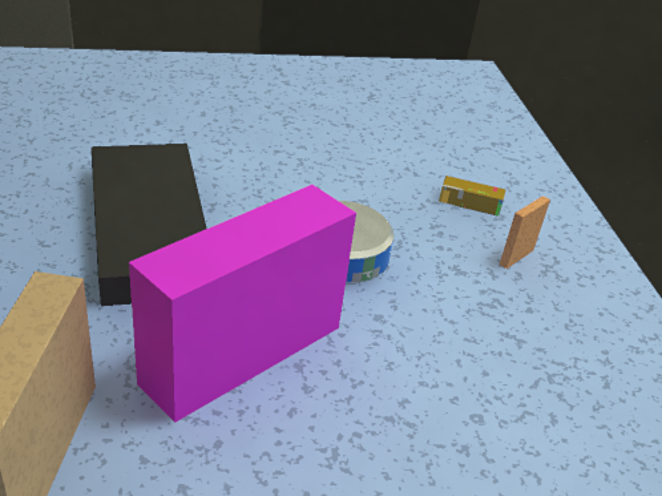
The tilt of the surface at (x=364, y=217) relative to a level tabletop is 0 deg.
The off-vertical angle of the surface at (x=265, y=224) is 90 deg.
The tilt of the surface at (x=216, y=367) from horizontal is 90 deg.
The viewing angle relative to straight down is 54 deg.
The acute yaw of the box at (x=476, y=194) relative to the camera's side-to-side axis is 16 deg.
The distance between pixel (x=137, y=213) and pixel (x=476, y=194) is 32.8 cm.
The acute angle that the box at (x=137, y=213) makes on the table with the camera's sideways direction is 76 deg.
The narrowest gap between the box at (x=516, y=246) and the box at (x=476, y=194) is 5.1 cm.
